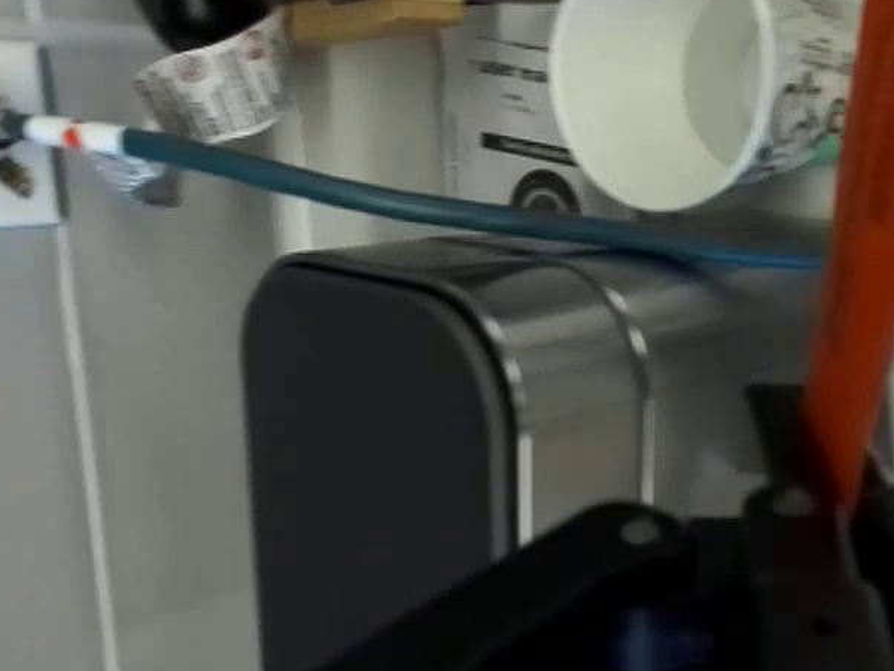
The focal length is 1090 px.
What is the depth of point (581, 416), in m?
0.27
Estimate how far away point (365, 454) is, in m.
0.30
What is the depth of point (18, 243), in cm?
43.5
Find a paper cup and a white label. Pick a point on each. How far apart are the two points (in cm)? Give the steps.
Paper cup: at (698, 45), depth ≈ 37.5 cm
White label: at (215, 94), depth ≈ 41.2 cm
Difference across the image ≈ 17.8 cm
Depth difference = 41.2 − 37.5 = 3.7 cm
Total distance = √(difference across the image² + depth difference²) = √(17.8² + 3.7²) = 18.2 cm
